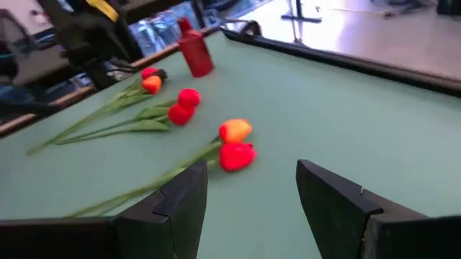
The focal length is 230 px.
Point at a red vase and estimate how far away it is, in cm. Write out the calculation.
Position in the image: (194, 47)
Edges: (181, 51), (204, 42)
Size in the image = √((204 - 181)² + (51 - 42)²) = 25 px
Physical size ≈ 5.4 cm
Distance from the camera = focal length · physical size / size in the image = 230 · 5.4 / 25 = 49.7 cm
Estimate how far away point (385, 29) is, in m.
2.315
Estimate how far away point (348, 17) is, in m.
2.767
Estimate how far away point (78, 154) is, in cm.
43.0
